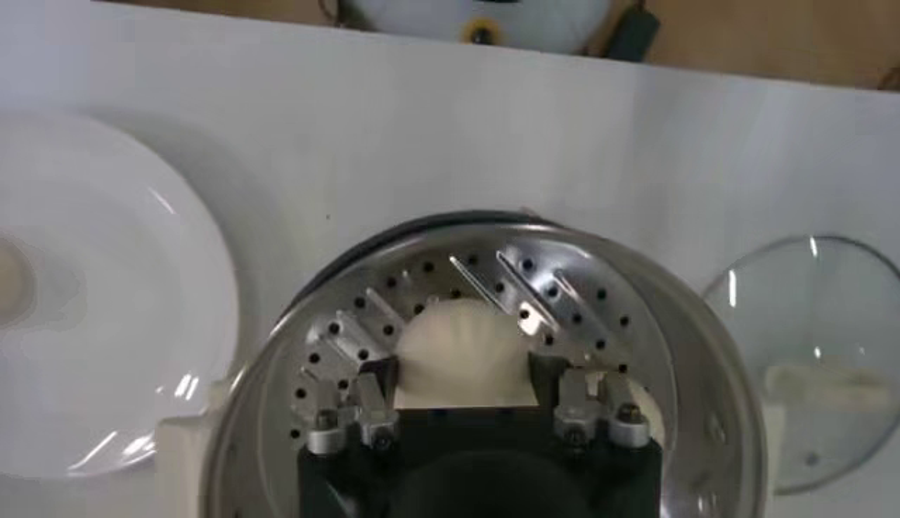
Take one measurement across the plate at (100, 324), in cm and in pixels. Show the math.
Physical size ~ 29.7 cm
Edges: (119, 133), (119, 469)
Apparent size = 469 - 133 = 336 px
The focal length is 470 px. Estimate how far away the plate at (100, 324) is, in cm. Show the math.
Depth = focal length * physical size / apparent size = 470 * 29.7 / 336 = 41.5 cm
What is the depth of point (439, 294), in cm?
29.3
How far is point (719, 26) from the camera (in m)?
1.145
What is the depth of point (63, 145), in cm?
36.8
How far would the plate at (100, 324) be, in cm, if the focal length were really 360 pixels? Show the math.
Depth = focal length * physical size / apparent size = 360 * 29.7 / 336 = 31.8 cm
